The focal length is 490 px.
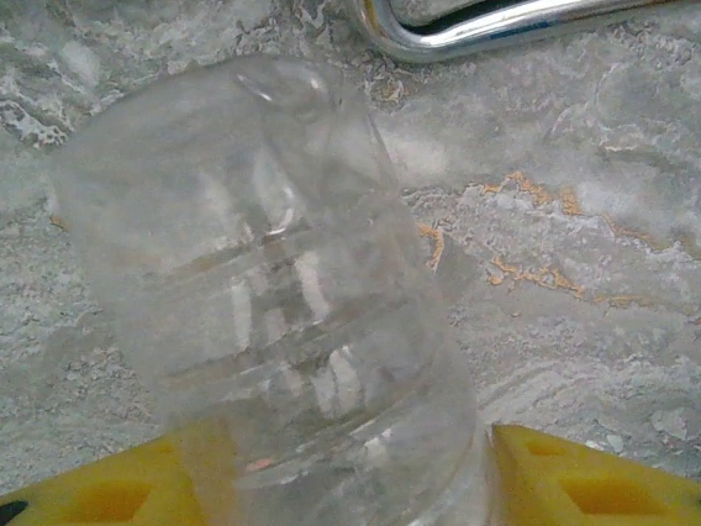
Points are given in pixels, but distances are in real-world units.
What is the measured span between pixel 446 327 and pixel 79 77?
4.06 inches

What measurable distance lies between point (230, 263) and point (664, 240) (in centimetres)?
10.7

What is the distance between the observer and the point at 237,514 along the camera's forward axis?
0.086m

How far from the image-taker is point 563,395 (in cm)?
12.2

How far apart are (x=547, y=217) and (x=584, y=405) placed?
0.049m

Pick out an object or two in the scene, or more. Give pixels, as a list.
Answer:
- clear bottle (285, 309)

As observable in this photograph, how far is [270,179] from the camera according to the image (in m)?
0.107

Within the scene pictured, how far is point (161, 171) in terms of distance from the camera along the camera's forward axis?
4.20 inches

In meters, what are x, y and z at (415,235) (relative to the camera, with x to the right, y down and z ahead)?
(0.016, -0.007, 0.117)

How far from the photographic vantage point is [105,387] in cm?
11.3

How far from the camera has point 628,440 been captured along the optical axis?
0.124 m

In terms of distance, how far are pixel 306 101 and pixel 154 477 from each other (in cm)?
8.2

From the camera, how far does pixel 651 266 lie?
12.2 centimetres

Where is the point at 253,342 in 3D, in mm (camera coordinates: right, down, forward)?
(-20, 16, 100)

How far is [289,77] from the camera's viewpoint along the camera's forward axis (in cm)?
11.1

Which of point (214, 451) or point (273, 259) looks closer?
point (214, 451)
